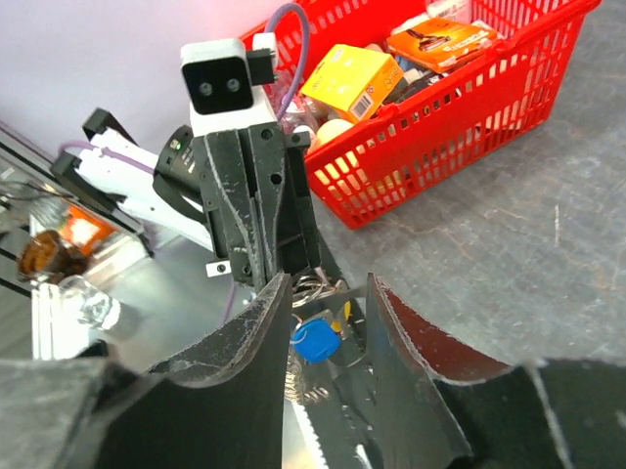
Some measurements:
the spot at pixel (98,187) → the spot at pixel (334,272) length (centimeters): 36.5
distance from camera to the spot at pixel (446,323) (centimeters): 59.1
depth reading for the spot at pixel (98,187) (centimeters): 50.6
the spot at pixel (18,315) distance from lens (centimeters): 215.7
nearest pick (the spot at pixel (254,336), the spot at pixel (422,439)): spot at pixel (422,439)
the spot at pixel (334,272) depth (centimeters): 69.9
the spot at pixel (254,336) ↔ the spot at pixel (18,315) distance (centimeters): 255.4
